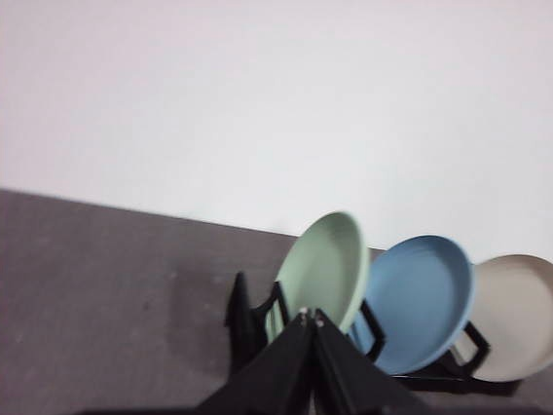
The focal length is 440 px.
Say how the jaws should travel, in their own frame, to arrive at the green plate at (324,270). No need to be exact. 17 millimeters right, then 158 millimeters down, then 374 millimeters forward
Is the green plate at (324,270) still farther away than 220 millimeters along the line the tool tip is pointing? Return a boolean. true
